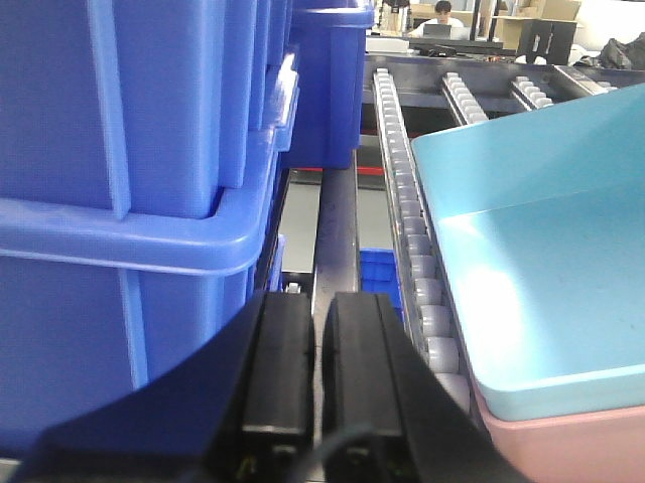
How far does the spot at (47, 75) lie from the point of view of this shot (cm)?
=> 16.7 centimetres
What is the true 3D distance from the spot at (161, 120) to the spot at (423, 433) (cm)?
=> 14.6 centimetres
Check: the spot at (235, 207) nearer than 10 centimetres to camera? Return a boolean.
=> false
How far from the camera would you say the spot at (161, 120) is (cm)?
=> 17.9 centimetres
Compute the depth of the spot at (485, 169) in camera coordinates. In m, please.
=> 0.503 metres
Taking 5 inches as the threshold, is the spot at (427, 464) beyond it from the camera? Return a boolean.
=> false
